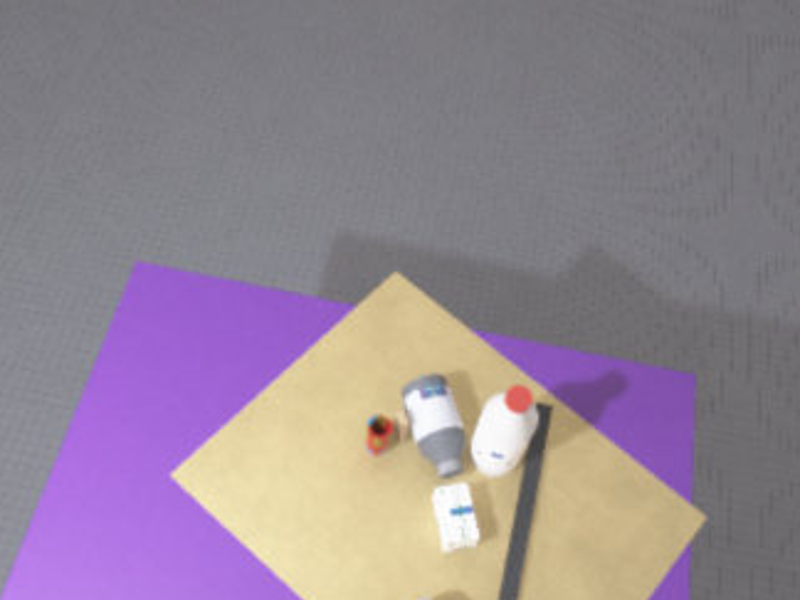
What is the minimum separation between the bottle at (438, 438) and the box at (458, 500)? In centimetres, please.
1.4 cm.
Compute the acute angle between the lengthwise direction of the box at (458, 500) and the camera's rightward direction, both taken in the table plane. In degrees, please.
80°.
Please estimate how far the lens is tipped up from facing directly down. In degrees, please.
32°.
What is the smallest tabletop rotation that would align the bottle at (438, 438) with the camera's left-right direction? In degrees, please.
74°.
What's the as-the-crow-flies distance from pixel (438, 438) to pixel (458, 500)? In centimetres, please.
7.6 cm.
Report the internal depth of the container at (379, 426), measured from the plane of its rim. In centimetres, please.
4.9 cm.
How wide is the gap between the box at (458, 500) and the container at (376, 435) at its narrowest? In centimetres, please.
8.1 cm.
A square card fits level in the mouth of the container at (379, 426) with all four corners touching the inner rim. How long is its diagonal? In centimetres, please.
2.3 cm.
